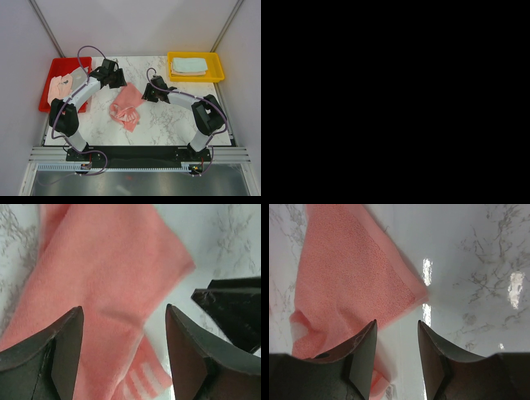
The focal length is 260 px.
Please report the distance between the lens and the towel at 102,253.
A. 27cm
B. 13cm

A

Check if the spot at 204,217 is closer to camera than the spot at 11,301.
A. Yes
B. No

B

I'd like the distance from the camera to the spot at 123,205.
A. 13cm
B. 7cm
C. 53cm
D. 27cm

D

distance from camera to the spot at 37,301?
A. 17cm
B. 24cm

B

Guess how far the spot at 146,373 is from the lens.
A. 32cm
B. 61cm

A

